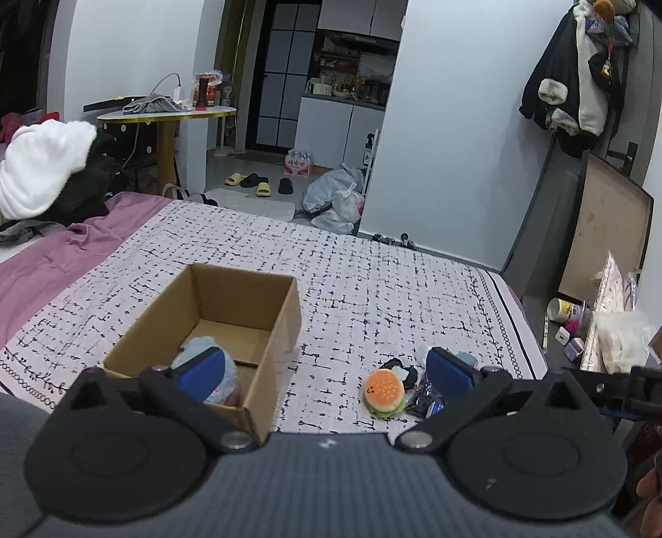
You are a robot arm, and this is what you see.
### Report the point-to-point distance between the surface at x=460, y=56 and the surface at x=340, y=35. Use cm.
166.3cm.

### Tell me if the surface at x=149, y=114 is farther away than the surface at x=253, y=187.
No.

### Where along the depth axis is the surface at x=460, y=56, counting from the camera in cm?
111.2cm.

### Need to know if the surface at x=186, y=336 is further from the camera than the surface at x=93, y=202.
No.

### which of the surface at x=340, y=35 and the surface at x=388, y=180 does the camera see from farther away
The surface at x=340, y=35.

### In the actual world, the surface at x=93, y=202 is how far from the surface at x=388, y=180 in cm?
135.4cm.

